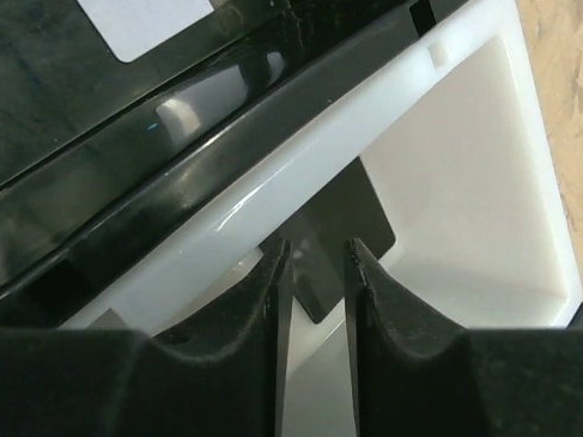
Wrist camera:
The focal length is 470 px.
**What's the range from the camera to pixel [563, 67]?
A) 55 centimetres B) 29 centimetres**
B)

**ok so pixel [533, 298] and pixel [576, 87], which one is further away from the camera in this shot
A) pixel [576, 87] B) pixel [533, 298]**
A)

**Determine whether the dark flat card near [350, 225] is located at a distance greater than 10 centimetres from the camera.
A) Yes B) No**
A)

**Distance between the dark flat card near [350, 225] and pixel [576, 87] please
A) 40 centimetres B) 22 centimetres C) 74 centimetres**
B)

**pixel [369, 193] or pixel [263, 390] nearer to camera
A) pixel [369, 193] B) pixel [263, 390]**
B)

